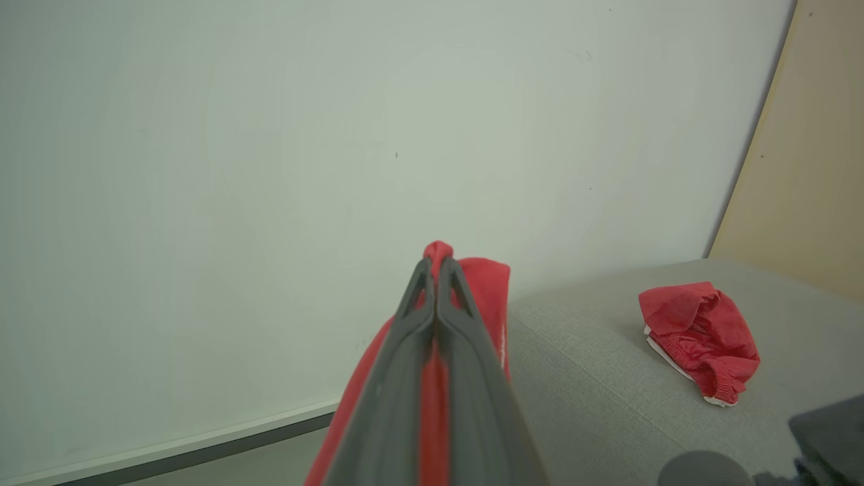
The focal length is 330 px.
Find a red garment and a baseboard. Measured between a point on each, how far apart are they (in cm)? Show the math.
Red garment: at (694, 319), depth ~ 49.0 cm
Baseboard: at (142, 463), depth ~ 56.2 cm
Gap across the image ~ 97.1 cm
Depth gap = 56.2 - 49.0 = 7.2 cm
Total distance = sqrt(gap across the image**2 + depth gap**2) = sqrt(97.1**2 + 7.2**2) = 97.4 cm
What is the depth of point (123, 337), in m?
0.493
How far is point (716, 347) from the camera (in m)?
0.474
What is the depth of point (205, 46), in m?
0.418
